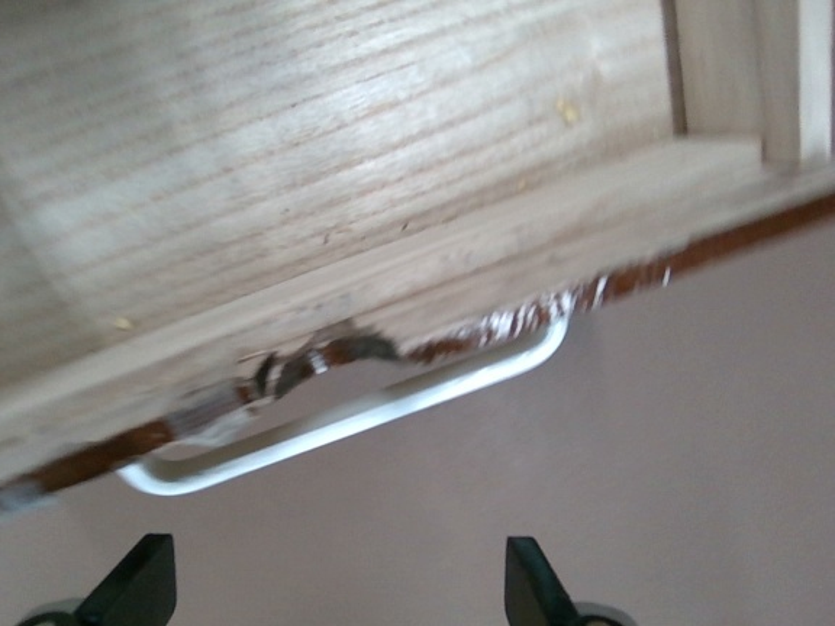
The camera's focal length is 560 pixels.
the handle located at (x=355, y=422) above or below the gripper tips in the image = Above
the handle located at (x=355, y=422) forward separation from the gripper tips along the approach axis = 2.6 inches
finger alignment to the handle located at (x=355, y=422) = Right by 0.1 inches, up by 1.1 inches
